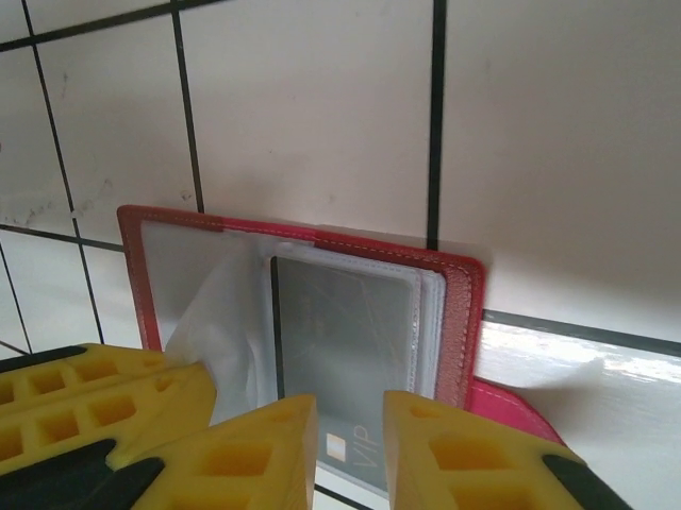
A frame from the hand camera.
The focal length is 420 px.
closer one (the surface at [491, 160], the grey credit card near [346, 350])	The surface at [491, 160].
camera depth of the surface at [271, 457]	6.4 centimetres.
the surface at [202, 417] depth estimate	12.6 centimetres.
depth margin the surface at [482, 361] over the surface at [526, 43]	3.0 centimetres.
the surface at [431, 106] distance from lens	11.8 centimetres.
the surface at [542, 120] depth	10.6 centimetres.
